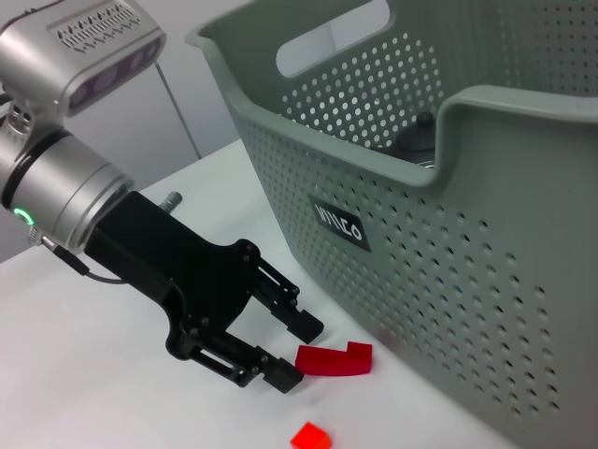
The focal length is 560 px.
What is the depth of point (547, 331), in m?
0.207
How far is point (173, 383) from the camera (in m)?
0.397
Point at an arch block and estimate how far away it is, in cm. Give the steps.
Location: (334, 359)
Opposite edges: (295, 359), (372, 359)
Span in pixels = 372 - 295 = 77 px
Actual span ≈ 4.8 cm
Depth = focal length * actual span / span in pixels = 560 * 4.8 / 77 = 34.9 cm
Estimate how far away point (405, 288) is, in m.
0.276
